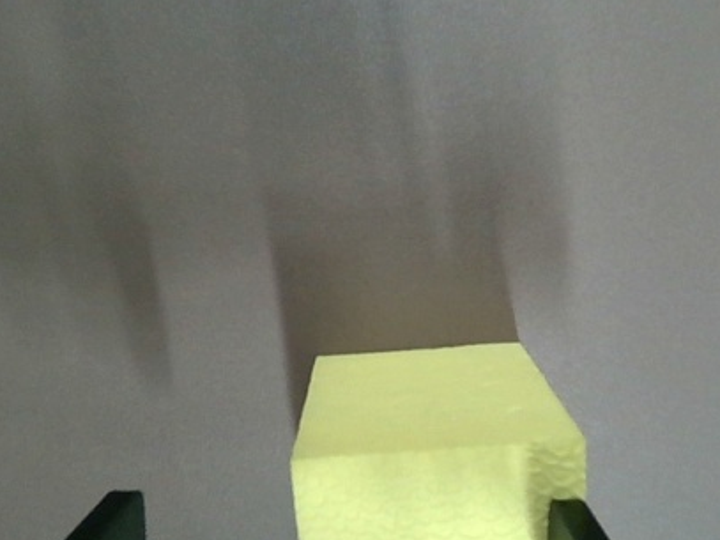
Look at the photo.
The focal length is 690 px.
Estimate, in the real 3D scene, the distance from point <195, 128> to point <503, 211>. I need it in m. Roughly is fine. 0.09 m
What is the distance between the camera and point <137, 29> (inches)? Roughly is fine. 7 in
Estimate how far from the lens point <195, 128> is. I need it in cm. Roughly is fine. 19 cm
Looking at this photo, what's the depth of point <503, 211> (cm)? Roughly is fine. 19 cm
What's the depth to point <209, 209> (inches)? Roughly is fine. 8 in
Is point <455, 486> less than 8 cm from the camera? no
